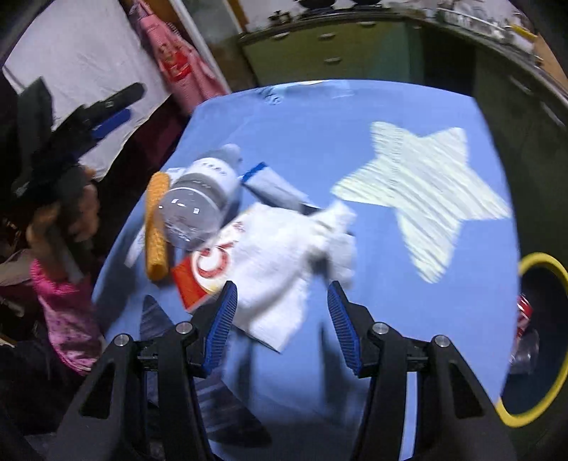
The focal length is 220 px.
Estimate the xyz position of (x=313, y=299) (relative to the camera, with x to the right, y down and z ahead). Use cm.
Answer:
(2.8, 5.7, 18.3)

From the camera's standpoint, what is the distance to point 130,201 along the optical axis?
1.074 metres

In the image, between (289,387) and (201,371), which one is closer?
(201,371)

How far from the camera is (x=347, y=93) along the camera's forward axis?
318 millimetres

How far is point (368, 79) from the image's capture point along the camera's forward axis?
137.4 centimetres

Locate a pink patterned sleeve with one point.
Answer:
[67, 315]

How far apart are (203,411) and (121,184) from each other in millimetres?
1254

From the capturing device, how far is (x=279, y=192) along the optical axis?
246 millimetres

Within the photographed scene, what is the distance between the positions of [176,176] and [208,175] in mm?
206

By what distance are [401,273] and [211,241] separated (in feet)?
0.573

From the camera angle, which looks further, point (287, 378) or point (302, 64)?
point (302, 64)

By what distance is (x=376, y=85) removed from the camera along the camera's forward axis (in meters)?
0.298

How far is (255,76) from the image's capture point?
151.5 centimetres

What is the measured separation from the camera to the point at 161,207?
189mm

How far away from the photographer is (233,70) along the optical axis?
119.0cm

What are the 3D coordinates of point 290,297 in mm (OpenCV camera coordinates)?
(8, 53, 178)

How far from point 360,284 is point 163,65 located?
144.4 cm

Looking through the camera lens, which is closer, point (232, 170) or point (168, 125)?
point (232, 170)
